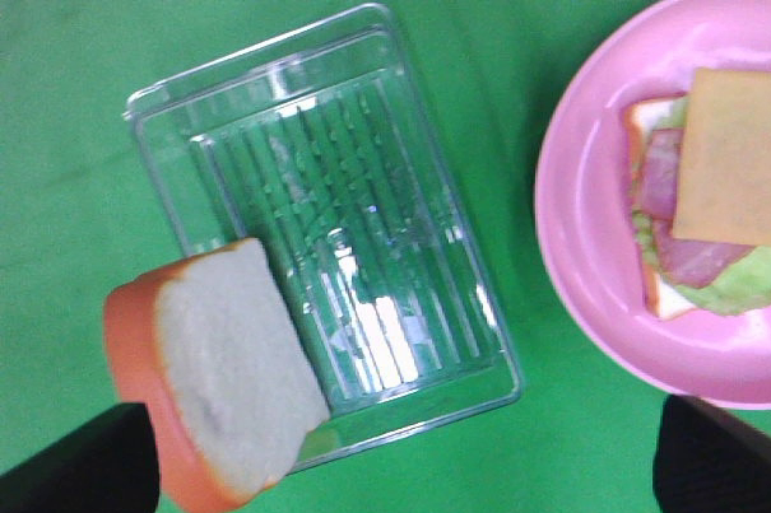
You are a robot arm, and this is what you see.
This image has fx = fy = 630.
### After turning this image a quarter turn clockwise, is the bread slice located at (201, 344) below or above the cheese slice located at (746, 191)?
above

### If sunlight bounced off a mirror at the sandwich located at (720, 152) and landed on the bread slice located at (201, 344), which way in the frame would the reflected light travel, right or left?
left

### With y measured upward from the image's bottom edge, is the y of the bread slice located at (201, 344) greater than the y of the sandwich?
no

